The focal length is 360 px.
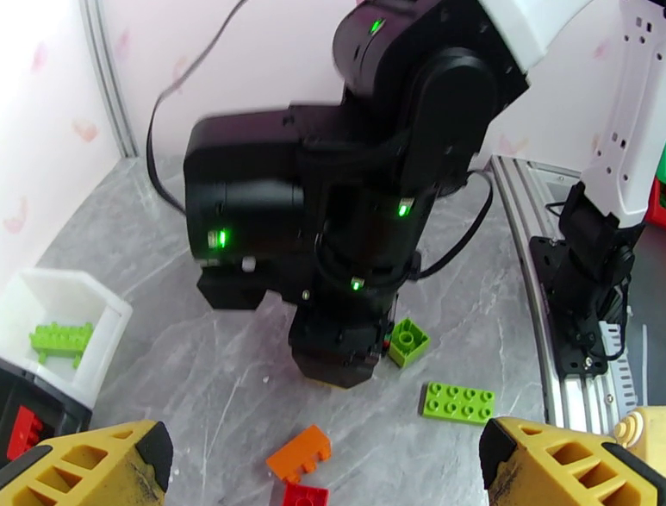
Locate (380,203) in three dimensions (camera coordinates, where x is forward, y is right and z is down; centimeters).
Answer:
(16.2, 2.1, -2.2)

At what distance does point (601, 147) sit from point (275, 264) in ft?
0.94

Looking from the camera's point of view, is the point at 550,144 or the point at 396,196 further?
the point at 550,144

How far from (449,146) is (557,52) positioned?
52.2 cm

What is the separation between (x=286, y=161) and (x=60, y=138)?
602mm

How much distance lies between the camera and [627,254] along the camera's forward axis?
0.23 meters

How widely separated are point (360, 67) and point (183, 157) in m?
0.56

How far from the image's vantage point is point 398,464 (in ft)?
0.82

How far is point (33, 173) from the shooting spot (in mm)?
423

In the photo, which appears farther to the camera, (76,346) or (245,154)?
(76,346)

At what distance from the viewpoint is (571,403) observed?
263 millimetres

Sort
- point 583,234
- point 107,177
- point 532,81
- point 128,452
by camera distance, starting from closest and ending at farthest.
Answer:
point 128,452, point 583,234, point 532,81, point 107,177

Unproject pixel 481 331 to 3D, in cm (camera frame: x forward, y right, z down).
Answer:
(33.4, 14.9, 7.7)

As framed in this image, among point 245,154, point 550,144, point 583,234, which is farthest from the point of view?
point 550,144

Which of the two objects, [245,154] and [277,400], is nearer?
[245,154]

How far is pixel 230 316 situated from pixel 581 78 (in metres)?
0.65

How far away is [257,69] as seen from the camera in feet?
1.78

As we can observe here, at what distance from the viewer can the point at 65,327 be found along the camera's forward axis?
31.6 centimetres

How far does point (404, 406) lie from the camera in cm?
28.6

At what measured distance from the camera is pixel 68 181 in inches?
20.21

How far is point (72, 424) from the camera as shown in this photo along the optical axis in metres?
0.23

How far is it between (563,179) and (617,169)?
1.216ft

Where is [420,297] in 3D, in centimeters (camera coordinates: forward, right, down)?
(36.7, 9.1, 4.6)
